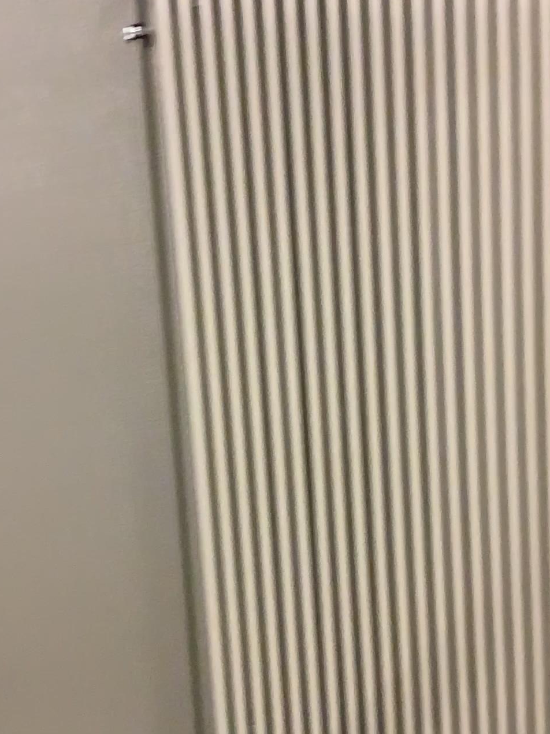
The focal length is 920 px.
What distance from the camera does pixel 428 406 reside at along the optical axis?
2145 mm

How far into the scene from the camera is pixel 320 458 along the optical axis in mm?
2212

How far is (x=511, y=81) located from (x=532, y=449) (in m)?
0.83

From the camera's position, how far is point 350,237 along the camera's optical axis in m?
2.09

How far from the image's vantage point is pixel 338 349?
6.93ft

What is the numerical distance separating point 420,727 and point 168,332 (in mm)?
1137

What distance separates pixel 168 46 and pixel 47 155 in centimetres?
40

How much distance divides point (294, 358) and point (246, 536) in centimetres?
45

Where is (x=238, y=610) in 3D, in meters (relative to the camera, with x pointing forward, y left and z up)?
(2.24, 0.09, -0.59)

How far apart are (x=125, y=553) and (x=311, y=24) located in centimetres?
133

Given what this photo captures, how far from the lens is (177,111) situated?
2040 mm

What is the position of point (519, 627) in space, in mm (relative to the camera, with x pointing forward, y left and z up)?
(2192, -590, -627)

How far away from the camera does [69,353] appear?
2.26 meters

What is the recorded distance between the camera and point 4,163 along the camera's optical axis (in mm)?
2200

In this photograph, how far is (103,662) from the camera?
93.2 inches

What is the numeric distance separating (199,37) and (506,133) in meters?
0.70

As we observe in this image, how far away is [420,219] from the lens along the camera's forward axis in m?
2.06

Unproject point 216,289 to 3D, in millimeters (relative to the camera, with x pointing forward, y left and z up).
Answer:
(2093, 132, 176)
